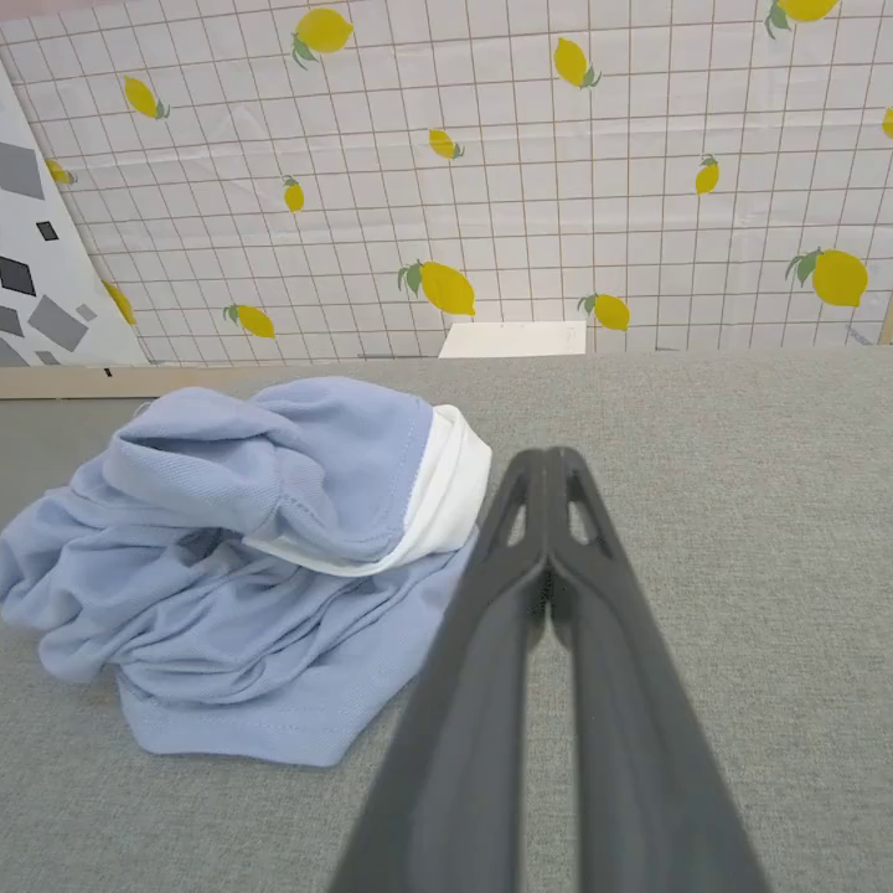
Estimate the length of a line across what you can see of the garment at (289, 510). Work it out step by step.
Real size ~ 16.5 cm
Endpoints: (120, 703), (395, 391)
Size in pixels = sqrt((395 - 120)**2 + (703 - 391)**2) = 416 px
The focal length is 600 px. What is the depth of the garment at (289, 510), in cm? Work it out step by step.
Depth = focal length * real size / size in pixels = 600 * 16.5 / 416 = 23.8 cm
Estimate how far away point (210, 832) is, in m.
0.20
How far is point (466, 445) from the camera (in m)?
0.29
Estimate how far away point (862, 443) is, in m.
0.33
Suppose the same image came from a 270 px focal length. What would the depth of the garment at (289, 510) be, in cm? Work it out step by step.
Depth = focal length * real size / size in pixels = 270 * 16.5 / 416 = 10.7 cm
